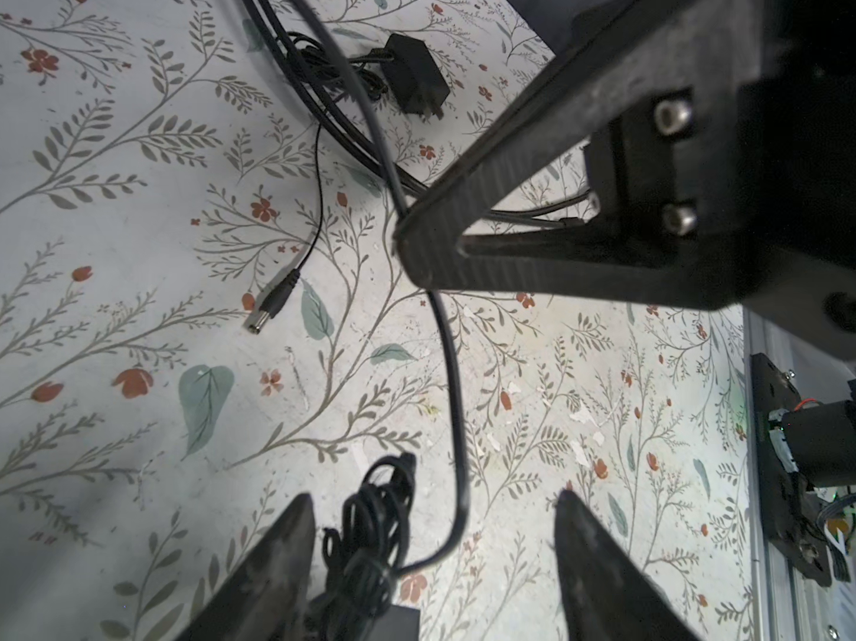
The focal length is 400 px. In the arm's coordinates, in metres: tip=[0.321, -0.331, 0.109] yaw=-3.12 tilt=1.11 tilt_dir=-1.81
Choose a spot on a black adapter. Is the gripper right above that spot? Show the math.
Black adapter: at (416, 82)
Where the gripper would land: (405, 522)
Gap right in the image ≈ 0.019 m
Gap up in the image ≈ 0.269 m
Image right, in the arm's axes = (cos(yaw), sin(yaw)) = (cos(-3.12), sin(-3.12)) = (-1.000, -0.022)
Image up, in the arm's axes = (-sin(yaw), cos(yaw)) = (0.022, -1.000)
Move = gap right · image right + gap up · image up = 0.019 · (-1.000, -0.022) + 0.269 · (0.022, -1.000) = (-0.013, -0.269) m
Target = tip + move = (0.321, -0.331) + (-0.013, -0.269) = (0.308, -0.600) m
Length of the move = √((-0.013)² + (-0.269)²) = 0.269 m
Lined up (within 0.02 m)? 0.269 ≥ 0.02, so no
